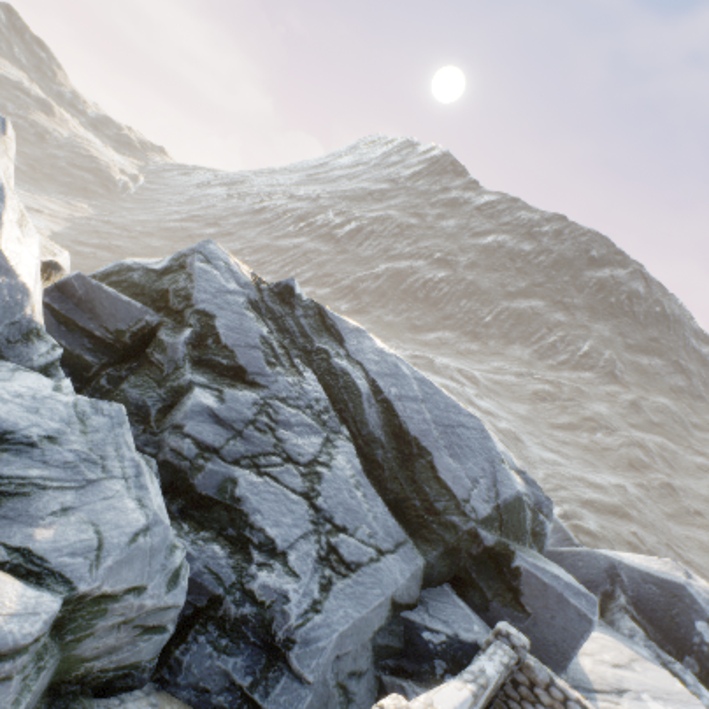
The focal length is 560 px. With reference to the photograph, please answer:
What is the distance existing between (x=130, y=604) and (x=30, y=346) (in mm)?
5927

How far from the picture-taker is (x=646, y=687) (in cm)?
1473

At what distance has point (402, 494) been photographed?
1444 cm

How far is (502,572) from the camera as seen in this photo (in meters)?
14.2

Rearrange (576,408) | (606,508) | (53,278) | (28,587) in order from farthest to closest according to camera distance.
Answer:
(576,408) → (606,508) → (53,278) → (28,587)

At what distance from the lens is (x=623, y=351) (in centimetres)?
8395

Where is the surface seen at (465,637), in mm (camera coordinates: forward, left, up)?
(12622, -2434, -6377)

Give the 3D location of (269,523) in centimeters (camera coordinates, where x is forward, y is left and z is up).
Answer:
(1062, 168, -331)

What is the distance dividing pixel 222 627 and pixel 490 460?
933 centimetres

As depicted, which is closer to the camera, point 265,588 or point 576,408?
point 265,588

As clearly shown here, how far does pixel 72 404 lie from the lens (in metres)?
9.46

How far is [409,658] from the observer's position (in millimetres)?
12467

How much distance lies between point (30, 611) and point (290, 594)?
4910mm

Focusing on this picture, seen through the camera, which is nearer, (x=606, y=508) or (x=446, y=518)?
(x=446, y=518)

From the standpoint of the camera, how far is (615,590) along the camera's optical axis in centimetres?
1947

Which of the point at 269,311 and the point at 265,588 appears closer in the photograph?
the point at 265,588

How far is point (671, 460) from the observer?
6187 cm

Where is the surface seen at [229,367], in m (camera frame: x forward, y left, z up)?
(13.59, 3.14, -0.36)

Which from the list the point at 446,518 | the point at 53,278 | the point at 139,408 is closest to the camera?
the point at 139,408

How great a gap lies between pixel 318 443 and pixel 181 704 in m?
5.96

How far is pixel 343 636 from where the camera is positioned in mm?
9913

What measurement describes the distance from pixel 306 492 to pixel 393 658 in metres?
4.37

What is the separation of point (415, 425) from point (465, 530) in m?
3.06
